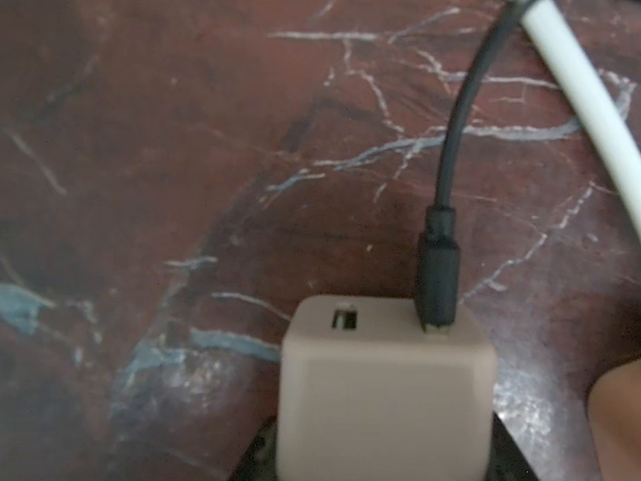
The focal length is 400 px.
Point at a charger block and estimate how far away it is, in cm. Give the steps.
Position in the image: (384, 425)
Edges: (277, 426), (490, 436)
Apparent size = √((490 − 277)² + (436 − 426)²) = 213 px
Real size ≈ 3.8 cm
Distance from the camera = focal length × real size / apparent size = 400 × 3.8 / 213 = 7.1 cm
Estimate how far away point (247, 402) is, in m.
0.097
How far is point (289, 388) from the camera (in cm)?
7.1
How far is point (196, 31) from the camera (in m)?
0.089
